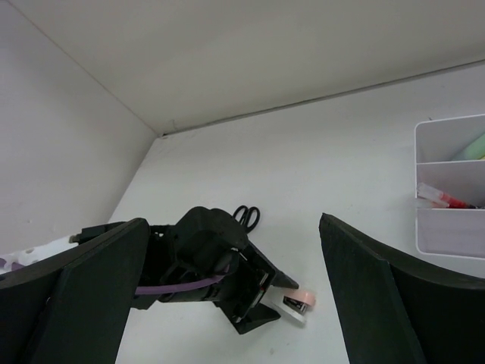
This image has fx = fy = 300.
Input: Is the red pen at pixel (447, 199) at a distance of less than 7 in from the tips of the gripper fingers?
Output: no
